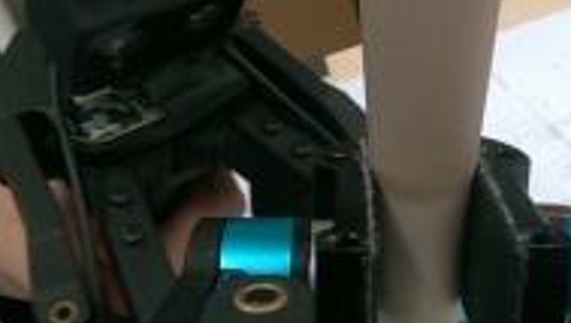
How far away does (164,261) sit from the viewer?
0.481ft

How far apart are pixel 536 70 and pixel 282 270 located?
38.6 centimetres

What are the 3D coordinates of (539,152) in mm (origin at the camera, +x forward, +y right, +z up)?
(349, 139, 5)

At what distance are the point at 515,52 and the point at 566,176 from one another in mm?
149

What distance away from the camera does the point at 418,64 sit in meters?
0.078

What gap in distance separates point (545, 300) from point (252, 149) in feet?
0.379

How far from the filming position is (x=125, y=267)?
143mm

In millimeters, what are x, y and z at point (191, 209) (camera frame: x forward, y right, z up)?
(202, -28, -15)

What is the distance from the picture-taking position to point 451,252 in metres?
0.096

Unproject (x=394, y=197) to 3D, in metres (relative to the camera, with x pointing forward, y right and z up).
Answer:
(0.091, 0.015, -0.005)

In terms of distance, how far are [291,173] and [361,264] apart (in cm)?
10.0

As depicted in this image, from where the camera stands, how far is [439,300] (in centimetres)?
10.4

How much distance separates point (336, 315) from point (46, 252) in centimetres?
8.7

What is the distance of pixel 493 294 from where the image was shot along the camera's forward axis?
8.4 centimetres

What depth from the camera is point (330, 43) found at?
77.04 inches

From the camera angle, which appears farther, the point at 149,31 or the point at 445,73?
the point at 149,31

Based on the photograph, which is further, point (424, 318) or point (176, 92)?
point (176, 92)

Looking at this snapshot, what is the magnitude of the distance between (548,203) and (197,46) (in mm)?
209

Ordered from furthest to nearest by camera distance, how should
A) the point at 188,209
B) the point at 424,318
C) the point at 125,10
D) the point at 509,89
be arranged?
1. the point at 509,89
2. the point at 188,209
3. the point at 125,10
4. the point at 424,318

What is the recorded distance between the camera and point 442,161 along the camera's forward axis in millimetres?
86

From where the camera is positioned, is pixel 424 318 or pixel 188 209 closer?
pixel 424 318

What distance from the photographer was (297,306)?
66mm

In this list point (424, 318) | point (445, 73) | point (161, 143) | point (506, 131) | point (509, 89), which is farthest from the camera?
point (509, 89)
